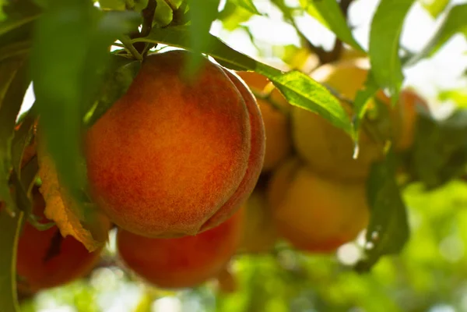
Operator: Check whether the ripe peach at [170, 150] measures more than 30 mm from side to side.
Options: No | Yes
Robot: Yes
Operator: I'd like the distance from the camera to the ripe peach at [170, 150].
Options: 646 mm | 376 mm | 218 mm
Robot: 376 mm
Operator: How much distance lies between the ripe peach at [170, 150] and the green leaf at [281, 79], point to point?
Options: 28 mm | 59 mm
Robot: 59 mm
